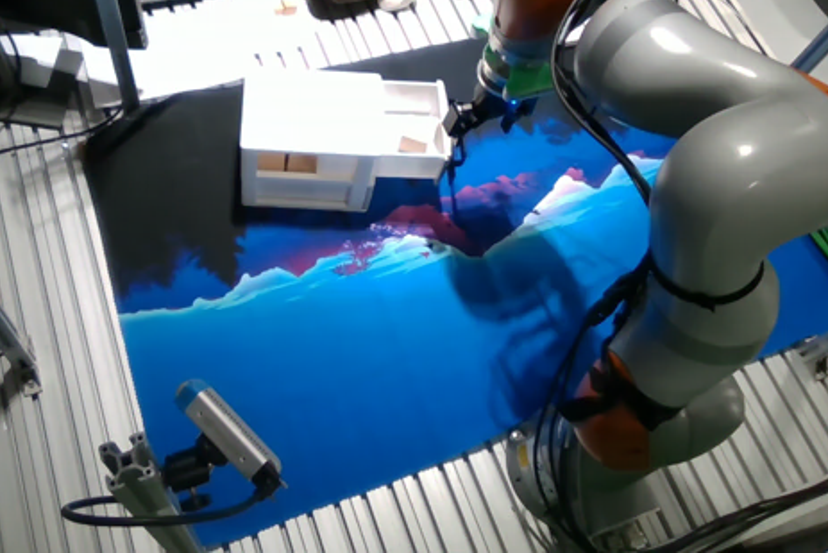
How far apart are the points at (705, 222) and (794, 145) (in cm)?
9.9
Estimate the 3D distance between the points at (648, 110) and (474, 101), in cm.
42.0
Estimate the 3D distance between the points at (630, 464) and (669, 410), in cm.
9.7
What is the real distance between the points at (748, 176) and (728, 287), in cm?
12.9
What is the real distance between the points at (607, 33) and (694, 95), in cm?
11.4
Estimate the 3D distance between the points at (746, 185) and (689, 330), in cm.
21.0
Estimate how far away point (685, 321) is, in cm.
84.5
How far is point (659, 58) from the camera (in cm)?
82.4
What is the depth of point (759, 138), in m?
0.71
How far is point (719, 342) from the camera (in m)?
0.84
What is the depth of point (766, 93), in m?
0.77
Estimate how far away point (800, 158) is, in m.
0.70
